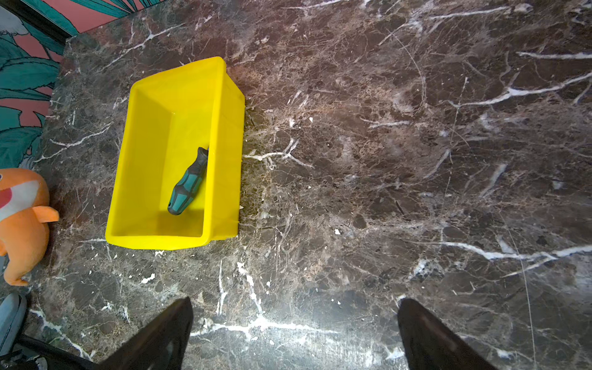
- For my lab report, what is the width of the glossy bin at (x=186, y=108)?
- roughly 0.172 m
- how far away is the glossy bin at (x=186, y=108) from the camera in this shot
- roughly 0.366 m
